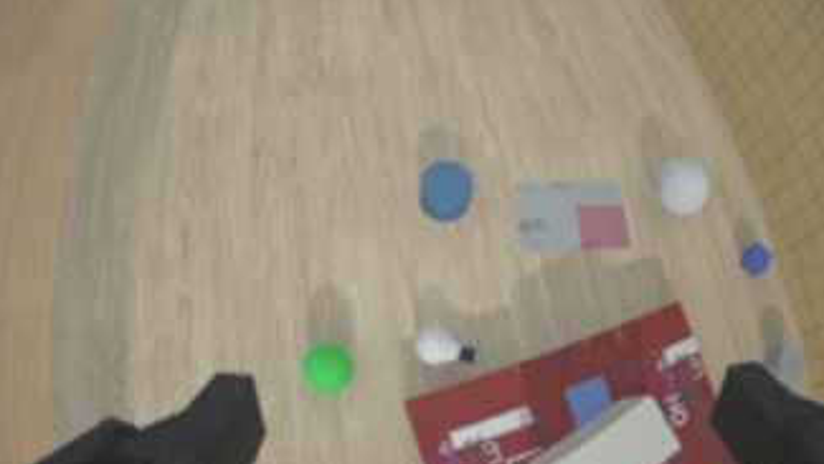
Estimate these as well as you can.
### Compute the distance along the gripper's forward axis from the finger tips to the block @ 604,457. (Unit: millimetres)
Around 105mm.

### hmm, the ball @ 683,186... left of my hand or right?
Right.

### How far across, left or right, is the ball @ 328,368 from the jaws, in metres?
Left by 0.075m.

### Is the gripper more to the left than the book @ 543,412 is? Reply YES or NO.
YES.

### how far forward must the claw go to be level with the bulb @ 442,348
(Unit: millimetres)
Around 183mm.

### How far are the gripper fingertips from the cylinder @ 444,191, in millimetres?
Around 251mm.

